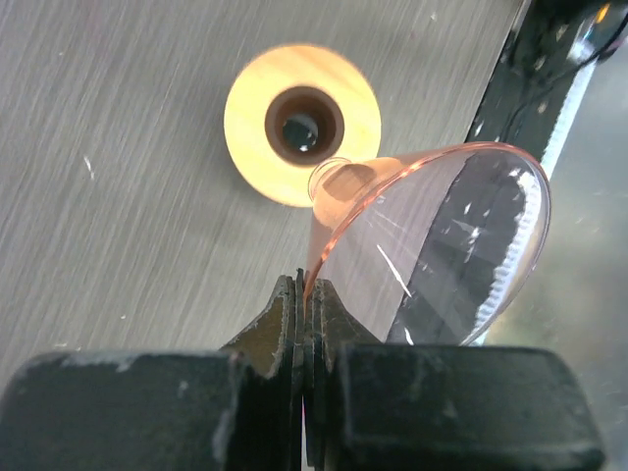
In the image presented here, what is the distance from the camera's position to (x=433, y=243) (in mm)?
179

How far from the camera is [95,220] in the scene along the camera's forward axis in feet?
1.295

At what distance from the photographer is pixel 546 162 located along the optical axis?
0.494m

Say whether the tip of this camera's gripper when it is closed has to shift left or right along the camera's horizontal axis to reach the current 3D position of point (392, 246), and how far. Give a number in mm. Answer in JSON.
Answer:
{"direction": "right", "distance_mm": 40}

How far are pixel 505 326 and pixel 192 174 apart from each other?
1.407 feet

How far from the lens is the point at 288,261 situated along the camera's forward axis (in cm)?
43.8

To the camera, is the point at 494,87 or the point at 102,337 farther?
the point at 494,87

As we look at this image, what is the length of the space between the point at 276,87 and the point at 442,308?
197 mm

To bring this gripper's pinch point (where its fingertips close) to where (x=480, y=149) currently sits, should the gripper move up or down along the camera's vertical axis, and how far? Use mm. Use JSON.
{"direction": "up", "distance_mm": 53}

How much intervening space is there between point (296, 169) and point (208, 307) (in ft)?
0.697

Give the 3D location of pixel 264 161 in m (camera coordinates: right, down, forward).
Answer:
(-0.037, -0.056, 0.285)

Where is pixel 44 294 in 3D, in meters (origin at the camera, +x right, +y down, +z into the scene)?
(-0.277, 0.059, 0.390)

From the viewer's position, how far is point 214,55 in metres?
0.406

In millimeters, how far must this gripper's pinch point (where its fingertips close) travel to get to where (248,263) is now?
289

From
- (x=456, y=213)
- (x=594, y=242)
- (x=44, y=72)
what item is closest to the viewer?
(x=456, y=213)

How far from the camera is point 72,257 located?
0.393m

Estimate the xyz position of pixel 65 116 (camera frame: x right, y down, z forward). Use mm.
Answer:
(-250, -122, 382)

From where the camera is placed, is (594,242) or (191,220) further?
(594,242)

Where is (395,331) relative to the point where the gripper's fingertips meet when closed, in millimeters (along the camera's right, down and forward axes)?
(40, 25, 26)

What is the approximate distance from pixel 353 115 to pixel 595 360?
0.506 metres

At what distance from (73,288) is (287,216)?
236 mm

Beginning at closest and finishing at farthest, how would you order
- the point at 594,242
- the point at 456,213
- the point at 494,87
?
the point at 456,213
the point at 494,87
the point at 594,242

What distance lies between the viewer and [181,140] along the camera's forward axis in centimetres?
40.6

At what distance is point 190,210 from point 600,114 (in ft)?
1.760

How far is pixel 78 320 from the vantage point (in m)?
0.398

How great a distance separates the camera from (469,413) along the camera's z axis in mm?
31
